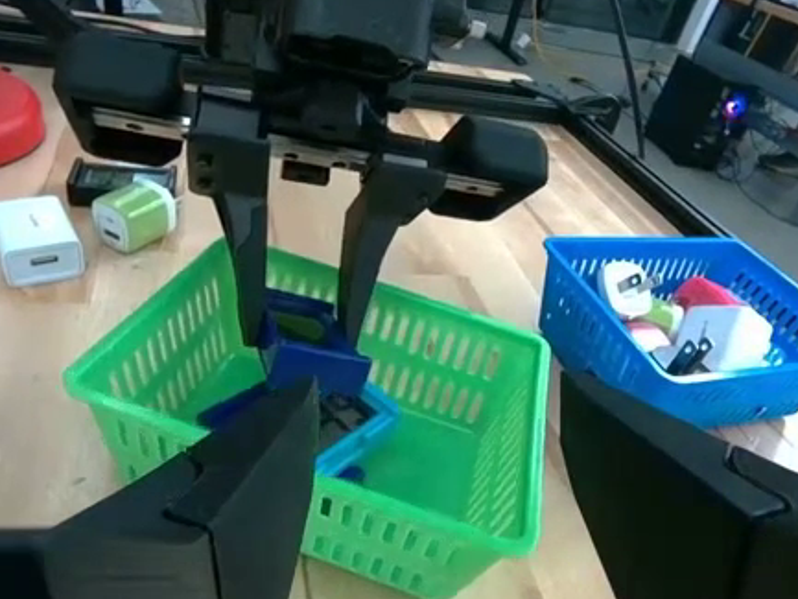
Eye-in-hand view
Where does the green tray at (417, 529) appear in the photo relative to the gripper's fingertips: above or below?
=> The green tray at (417, 529) appears below the gripper's fingertips in the photo.
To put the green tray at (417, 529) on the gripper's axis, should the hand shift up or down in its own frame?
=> Go down.
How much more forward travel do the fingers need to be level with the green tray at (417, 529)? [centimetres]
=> I'd say 4.5 cm.
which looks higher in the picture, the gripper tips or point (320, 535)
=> In the picture, the gripper tips appear higher than point (320, 535).
